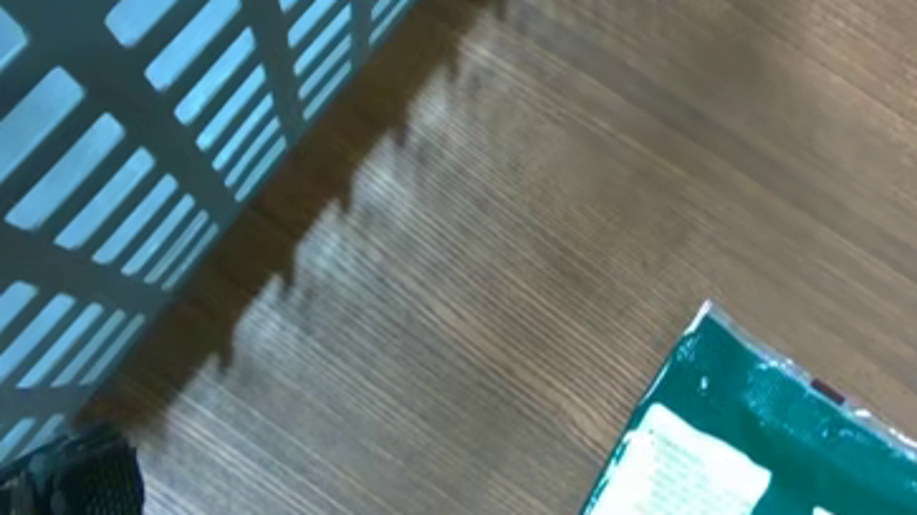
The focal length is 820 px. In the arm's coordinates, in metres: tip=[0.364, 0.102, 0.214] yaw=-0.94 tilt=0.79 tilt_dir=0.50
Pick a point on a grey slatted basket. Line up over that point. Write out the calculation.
Grey slatted basket: at (137, 23)
Where the gripper would land: (487, 459)
Error right in the image ~ -0.073 m
Error up in the image ~ 0.076 m
Image right, in the arm's axes = (cos(yaw), sin(yaw)) = (cos(-0.94), sin(-0.94)) = (0.590, -0.808)
Image up, in the arm's axes = (-sin(yaw), cos(yaw)) = (0.808, 0.590)
Move = error right * image right + error up * image up = -0.073 * (0.590, -0.808) + 0.076 * (0.808, 0.590) = (0.018, 0.104) m
New position = tip + move = (0.364, 0.102) + (0.018, 0.104) = (0.382, 0.206) m
Length of the move = sqrt(0.018**2 + 0.104**2) = 0.106 m
Already lined up (within 0.02 m)? 0.106 >= 0.02, so no
